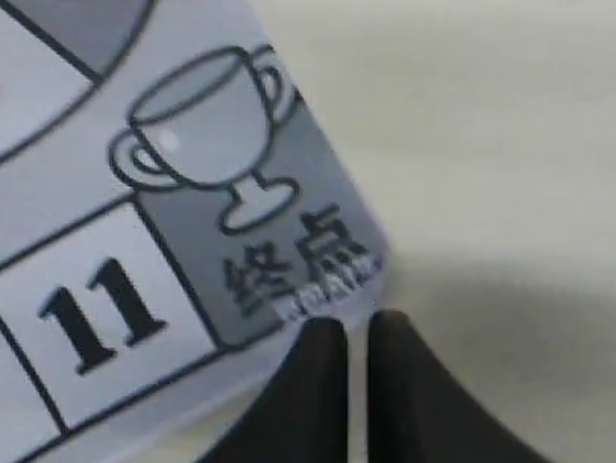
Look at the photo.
Operator: Camera-to-spot at (380, 322) range? Use cm. Answer in a sentence.
Robot: Looking through the camera, the spot at (380, 322) is about 11.4 cm away.
Operator: I'd like to know the distance between the spot at (226, 40) and the spot at (220, 34). Use cm. Answer in a sentence.
Robot: Taking depth into account, the spot at (226, 40) and the spot at (220, 34) are 0.2 cm apart.
Operator: how far is it the spot at (457, 151) to the spot at (430, 138)
Use cm. Answer in a sentence.
Robot: The vector from the spot at (457, 151) to the spot at (430, 138) has a length of 0.7 cm.
Operator: How far is it from the spot at (401, 31) over to the spot at (380, 322)? Use cm. Answer in a sentence.
Robot: From the spot at (401, 31) to the spot at (380, 322) it is 8.3 cm.
Operator: The spot at (457, 151) — depth? Use cm. Answer in a sentence.
Robot: The scene depth at the spot at (457, 151) is 17.3 cm.
